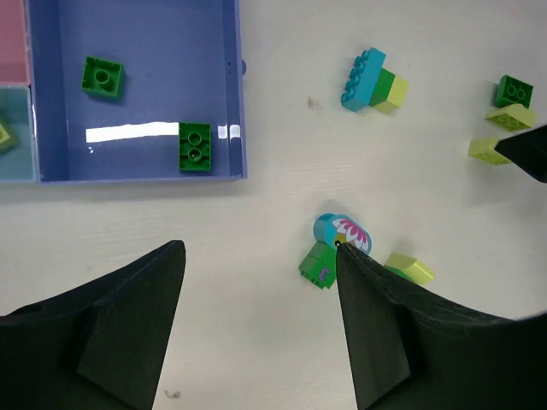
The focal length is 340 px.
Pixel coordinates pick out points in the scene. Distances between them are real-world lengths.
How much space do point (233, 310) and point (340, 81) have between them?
0.953 ft

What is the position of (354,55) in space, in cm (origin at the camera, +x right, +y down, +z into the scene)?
(10.0, -18.3, 39.5)

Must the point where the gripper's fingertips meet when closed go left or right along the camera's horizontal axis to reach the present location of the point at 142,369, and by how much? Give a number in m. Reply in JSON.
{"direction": "left", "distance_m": 0.034}

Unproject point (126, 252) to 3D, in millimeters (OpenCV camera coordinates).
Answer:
(-147, 43, 341)

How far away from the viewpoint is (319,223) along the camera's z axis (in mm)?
378

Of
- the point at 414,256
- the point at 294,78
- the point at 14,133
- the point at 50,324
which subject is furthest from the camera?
the point at 414,256

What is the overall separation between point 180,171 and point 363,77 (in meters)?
0.223

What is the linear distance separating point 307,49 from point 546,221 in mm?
416

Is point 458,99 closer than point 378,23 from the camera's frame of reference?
No

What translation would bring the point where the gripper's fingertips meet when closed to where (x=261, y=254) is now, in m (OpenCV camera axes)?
(-0.005, 0.032, 0.225)

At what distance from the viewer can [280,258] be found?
0.380 m

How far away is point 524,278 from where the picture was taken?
0.466 m

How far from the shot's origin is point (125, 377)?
0.090 metres

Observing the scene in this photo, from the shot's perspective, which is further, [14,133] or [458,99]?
[458,99]

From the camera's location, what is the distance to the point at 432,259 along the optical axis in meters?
0.428

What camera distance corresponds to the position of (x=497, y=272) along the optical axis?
1.491 ft

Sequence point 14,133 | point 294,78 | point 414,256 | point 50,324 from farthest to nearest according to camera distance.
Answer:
point 414,256, point 294,78, point 14,133, point 50,324

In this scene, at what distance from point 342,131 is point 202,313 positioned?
0.261 meters

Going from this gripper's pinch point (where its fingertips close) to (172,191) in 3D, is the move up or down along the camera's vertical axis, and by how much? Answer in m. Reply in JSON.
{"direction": "up", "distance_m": 0.036}

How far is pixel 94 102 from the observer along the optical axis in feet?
1.068

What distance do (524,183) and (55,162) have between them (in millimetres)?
569

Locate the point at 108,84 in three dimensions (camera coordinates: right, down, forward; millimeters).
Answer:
(-152, -117, 311)

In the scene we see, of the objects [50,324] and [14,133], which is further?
[14,133]

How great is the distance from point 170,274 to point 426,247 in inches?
14.99

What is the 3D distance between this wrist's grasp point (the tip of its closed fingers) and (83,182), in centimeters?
19.0

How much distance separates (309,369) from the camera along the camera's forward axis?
1.287 feet

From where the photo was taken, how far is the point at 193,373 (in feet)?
1.183
